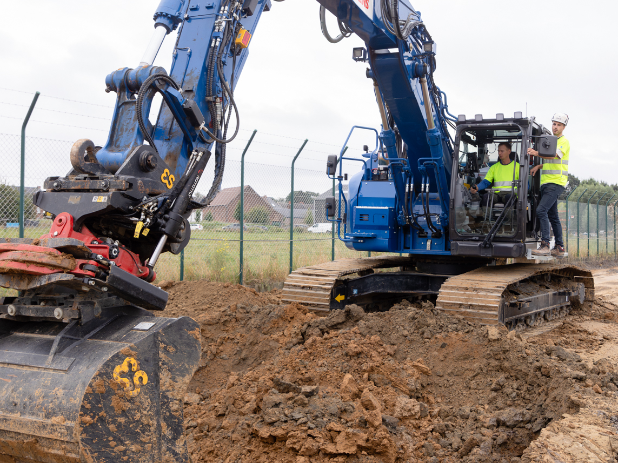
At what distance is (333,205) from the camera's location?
8.82 m

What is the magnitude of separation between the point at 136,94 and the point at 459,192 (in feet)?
16.8

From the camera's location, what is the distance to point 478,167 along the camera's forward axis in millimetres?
8381

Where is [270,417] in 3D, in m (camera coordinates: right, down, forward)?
(-0.25, 1.20, 4.16)

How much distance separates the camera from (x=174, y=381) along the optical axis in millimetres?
2935

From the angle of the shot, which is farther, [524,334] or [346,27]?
[524,334]

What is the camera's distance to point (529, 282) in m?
8.48

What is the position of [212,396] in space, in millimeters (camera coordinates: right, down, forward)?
(-789, 1356, 5314)

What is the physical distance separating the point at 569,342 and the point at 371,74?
13.8ft

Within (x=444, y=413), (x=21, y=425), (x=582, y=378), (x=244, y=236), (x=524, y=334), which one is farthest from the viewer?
(x=244, y=236)

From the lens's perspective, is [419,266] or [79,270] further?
[419,266]

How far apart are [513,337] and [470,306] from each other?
2.59ft

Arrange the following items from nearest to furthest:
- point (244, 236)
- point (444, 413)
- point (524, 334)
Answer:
point (444, 413) < point (524, 334) < point (244, 236)

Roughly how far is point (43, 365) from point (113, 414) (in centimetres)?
38

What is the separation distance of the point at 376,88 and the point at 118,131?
176 inches

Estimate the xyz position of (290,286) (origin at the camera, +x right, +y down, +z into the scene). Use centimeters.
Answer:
(-23, 70, 820)

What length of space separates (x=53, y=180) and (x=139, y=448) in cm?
144

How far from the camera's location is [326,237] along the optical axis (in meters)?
14.1

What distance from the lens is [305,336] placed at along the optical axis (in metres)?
6.06

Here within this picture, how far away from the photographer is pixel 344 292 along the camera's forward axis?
8.25 m

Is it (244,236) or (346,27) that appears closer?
(346,27)

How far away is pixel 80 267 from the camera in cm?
284

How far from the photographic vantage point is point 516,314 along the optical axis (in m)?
7.45
